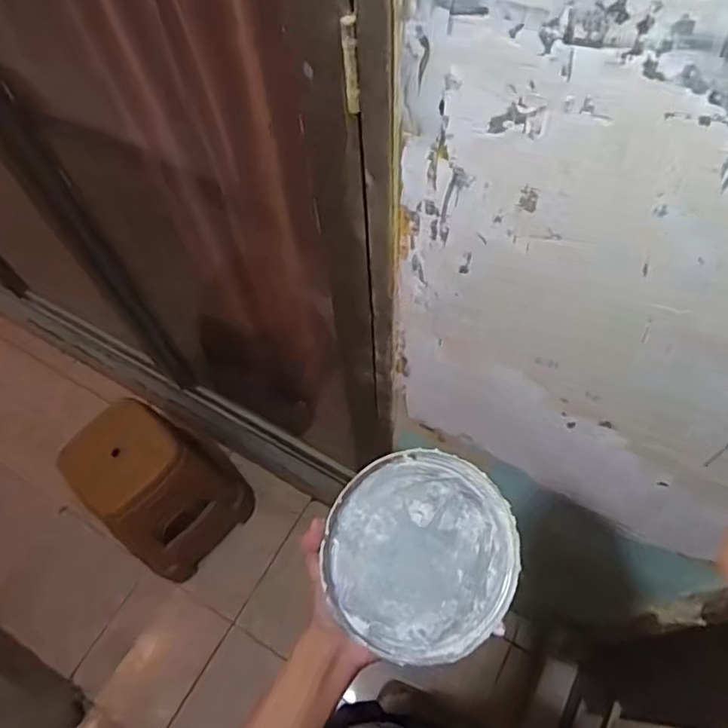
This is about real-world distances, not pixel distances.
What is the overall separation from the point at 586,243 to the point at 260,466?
1611 millimetres

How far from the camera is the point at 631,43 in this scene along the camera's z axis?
0.354 metres

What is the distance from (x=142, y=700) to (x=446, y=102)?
1.879 metres

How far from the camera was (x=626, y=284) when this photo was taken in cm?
51.1

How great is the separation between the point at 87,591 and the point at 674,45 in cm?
204.2

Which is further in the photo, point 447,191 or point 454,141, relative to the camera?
point 447,191

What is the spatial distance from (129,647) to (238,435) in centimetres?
71.9

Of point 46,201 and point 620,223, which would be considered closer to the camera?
point 620,223

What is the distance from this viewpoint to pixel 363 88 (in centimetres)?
49.1

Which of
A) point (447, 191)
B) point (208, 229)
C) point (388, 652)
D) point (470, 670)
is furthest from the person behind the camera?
point (470, 670)

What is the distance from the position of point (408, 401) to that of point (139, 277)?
0.929 meters

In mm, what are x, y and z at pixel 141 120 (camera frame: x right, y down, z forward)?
(-437, -479, 1137)

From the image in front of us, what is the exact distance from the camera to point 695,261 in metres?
0.449

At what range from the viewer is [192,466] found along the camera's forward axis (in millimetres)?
1621

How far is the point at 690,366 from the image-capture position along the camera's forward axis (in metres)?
0.550

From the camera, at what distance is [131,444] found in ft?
4.805

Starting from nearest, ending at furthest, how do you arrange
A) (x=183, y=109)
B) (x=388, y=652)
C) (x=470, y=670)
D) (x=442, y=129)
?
(x=388, y=652)
(x=442, y=129)
(x=183, y=109)
(x=470, y=670)

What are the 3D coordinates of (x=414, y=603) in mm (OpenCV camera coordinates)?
(39, 181, 439)

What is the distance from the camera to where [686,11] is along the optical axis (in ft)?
1.070

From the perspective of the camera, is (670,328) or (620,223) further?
(670,328)

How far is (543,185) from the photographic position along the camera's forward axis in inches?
18.69

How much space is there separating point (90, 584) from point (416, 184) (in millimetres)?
1816

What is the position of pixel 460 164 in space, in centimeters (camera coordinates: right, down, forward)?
(8.4, -17.3, 50.3)
